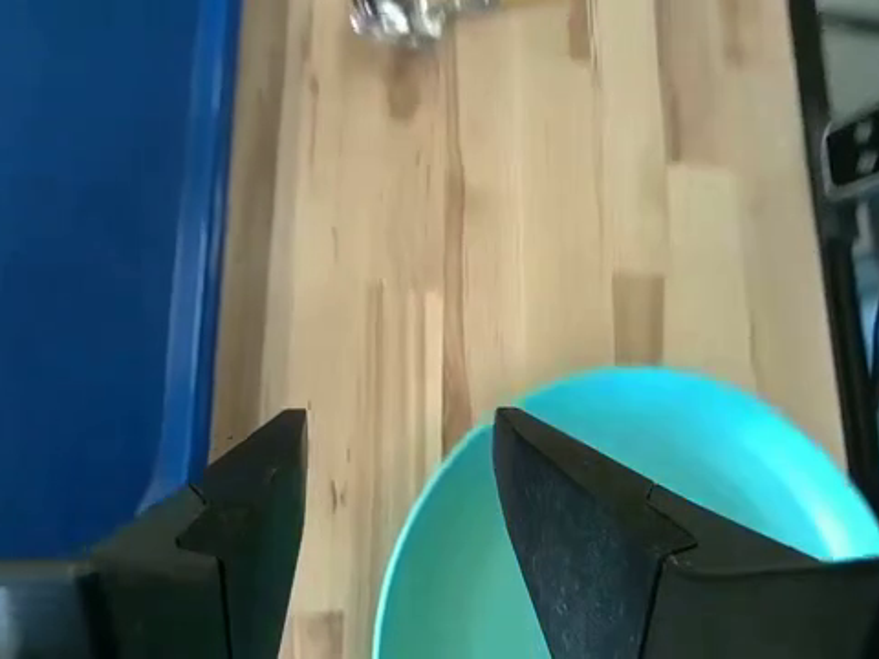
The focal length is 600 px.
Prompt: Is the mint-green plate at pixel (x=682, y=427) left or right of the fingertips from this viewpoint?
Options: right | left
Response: right

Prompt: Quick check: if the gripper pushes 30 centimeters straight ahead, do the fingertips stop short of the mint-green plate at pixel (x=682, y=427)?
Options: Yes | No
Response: No

